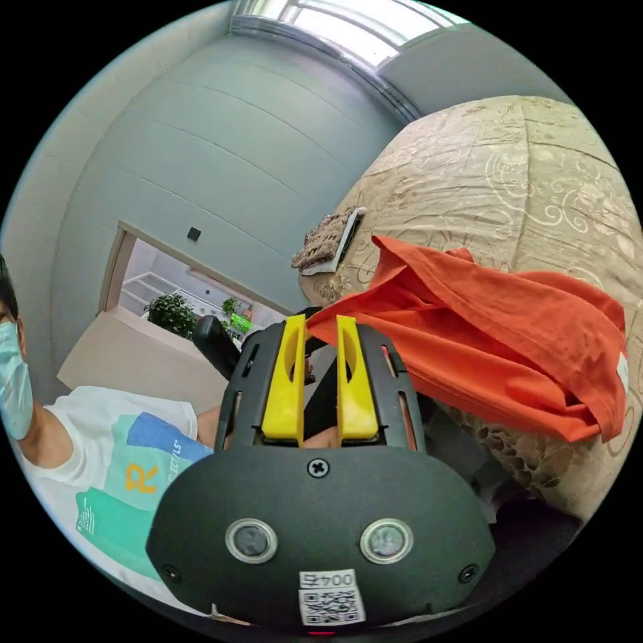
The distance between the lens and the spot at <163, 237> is 1.30 metres.
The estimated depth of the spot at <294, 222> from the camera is 1.72 metres.
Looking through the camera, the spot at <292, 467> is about 0.05 metres away.
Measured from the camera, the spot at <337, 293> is 0.73 metres away.
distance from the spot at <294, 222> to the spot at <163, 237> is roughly 1.33 metres
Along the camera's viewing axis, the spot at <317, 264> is 0.88 metres out.
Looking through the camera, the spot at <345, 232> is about 0.80 metres away.
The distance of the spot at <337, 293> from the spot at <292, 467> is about 0.71 metres.
